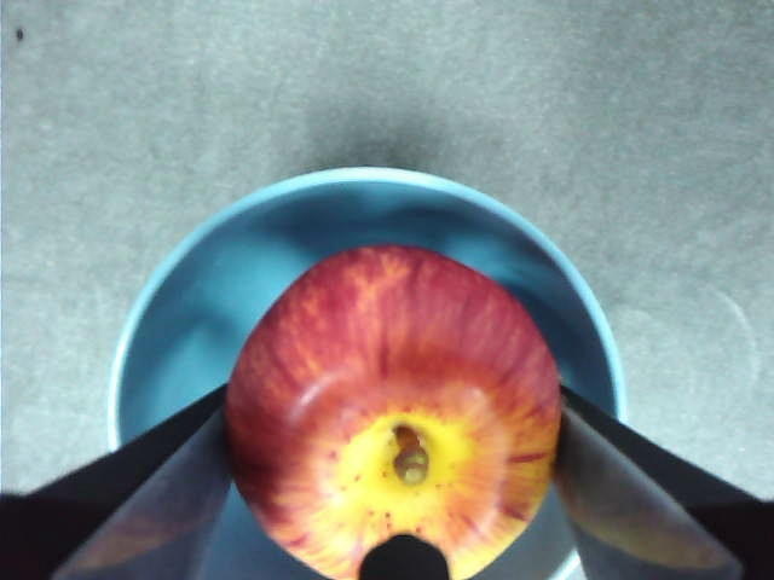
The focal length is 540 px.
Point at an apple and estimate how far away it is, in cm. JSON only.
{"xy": [393, 392], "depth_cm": 9.2}
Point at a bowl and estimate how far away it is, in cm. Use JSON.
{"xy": [200, 305], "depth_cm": 14.9}
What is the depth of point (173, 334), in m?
0.14
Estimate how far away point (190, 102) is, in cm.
17.7
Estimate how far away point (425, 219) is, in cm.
14.7
